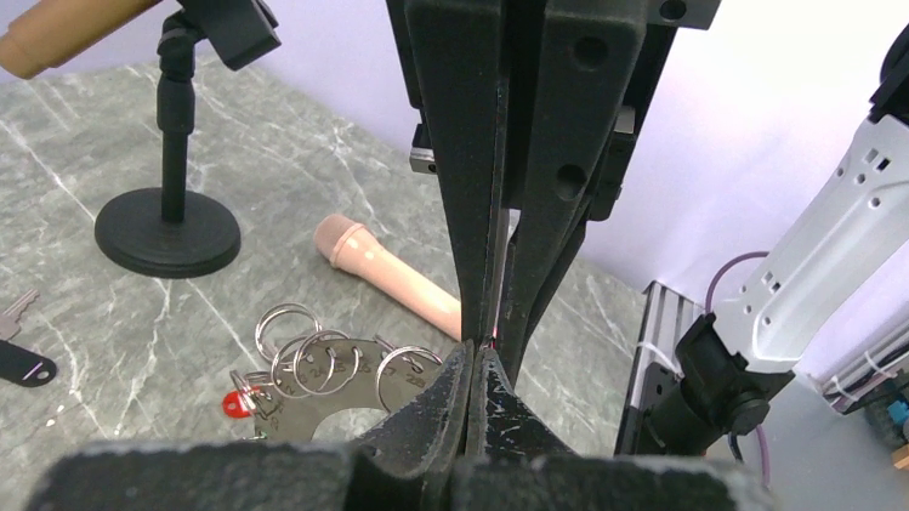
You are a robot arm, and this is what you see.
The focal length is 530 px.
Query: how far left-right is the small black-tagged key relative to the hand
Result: Left 30.5 cm
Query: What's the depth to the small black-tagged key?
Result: 33.3 cm
